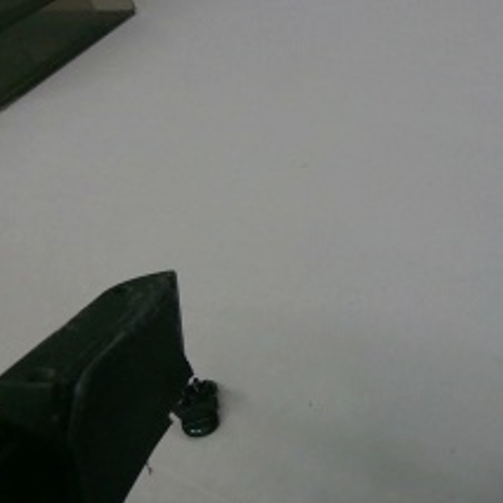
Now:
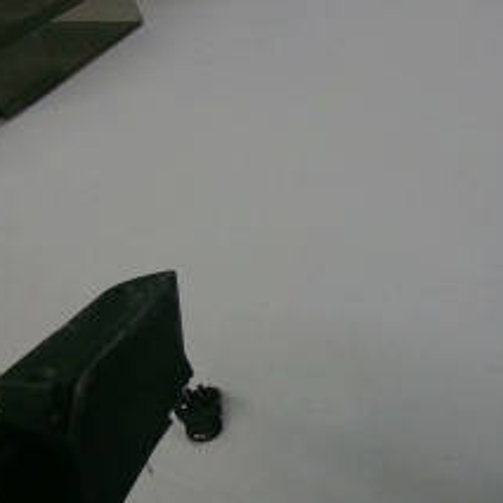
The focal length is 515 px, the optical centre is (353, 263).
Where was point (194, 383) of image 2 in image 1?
[191, 379]
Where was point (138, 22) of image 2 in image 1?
[131, 11]
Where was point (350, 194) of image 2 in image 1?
[348, 185]
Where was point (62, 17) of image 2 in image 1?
[53, 5]
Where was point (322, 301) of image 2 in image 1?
[320, 293]
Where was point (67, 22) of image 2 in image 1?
[58, 10]
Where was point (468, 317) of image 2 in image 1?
[469, 310]
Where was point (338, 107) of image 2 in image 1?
[336, 97]
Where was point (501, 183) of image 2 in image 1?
[502, 173]
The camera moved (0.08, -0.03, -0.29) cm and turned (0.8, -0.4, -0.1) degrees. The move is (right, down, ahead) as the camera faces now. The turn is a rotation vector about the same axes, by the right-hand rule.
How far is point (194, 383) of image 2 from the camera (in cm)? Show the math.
Same point in image 1: (191, 379)
Lens distortion: small
Without the rotation = (191, 379) rotated by (-0.8, 0.4, 0.1) degrees = (194, 386)
Parallax in y = 386 - 383 = 3 px, too small to triangulate
Depth ≈ 15.9 cm
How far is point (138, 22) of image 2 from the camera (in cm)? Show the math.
Same point in image 1: (131, 11)
Lens distortion: small
Without the rotation = (131, 11) rotated by (-0.8, 0.4, 0.1) degrees = (137, 20)
Parallax in y = 20 - 22 = -2 px, too small to triangulate
Depth ≈ 37.8 cm
